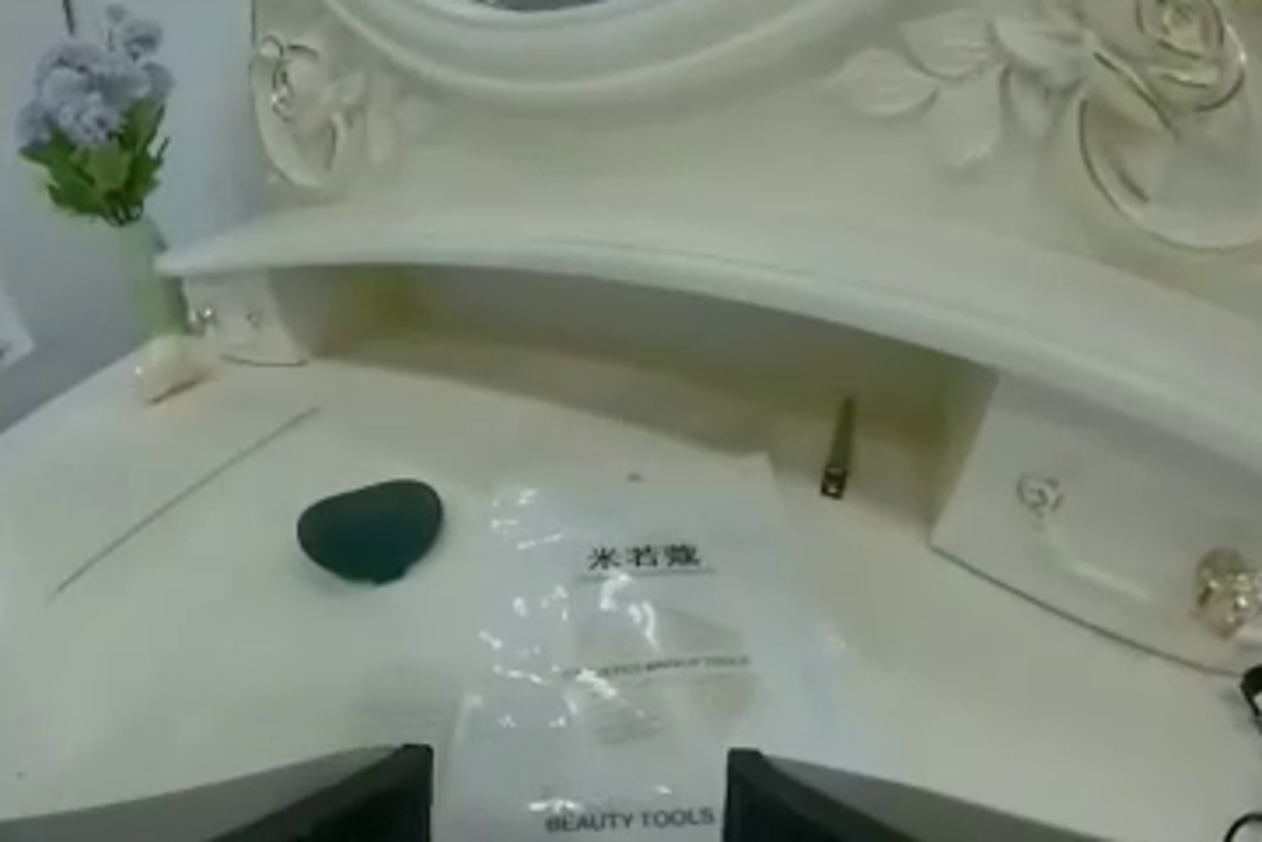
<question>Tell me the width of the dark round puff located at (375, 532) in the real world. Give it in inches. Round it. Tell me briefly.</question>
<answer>Approximately 2 inches.</answer>
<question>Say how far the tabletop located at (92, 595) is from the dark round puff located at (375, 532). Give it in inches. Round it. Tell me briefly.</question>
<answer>Estimated: 6 inches.</answer>
